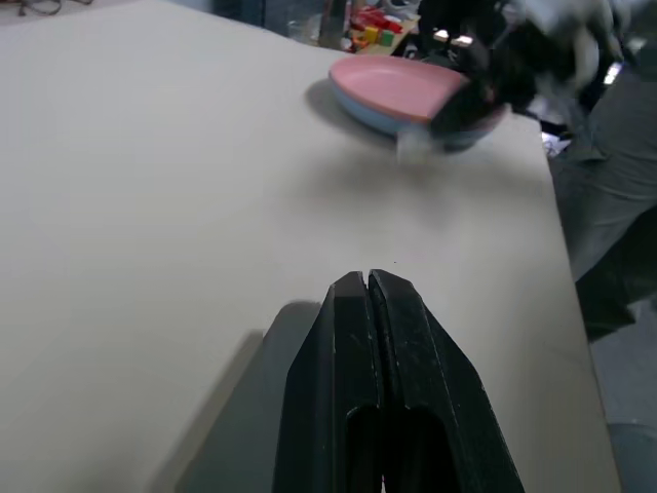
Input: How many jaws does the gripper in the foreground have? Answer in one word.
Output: Two
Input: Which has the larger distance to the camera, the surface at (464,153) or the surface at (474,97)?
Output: the surface at (464,153)
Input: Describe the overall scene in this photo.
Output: A black gripper reaches over a mostly empty white table. Near the far edge, a pink dish sits on top of a light blue one, with a blurry dark shape beside them. Part of a person in grey trousers is visible on the right.
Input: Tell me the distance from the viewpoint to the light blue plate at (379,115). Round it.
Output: 37 cm
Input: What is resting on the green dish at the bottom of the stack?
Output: The bottom dish is light blue, not green; a pink one rests on it.
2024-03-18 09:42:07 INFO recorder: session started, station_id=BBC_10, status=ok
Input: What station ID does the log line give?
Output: BBC_10
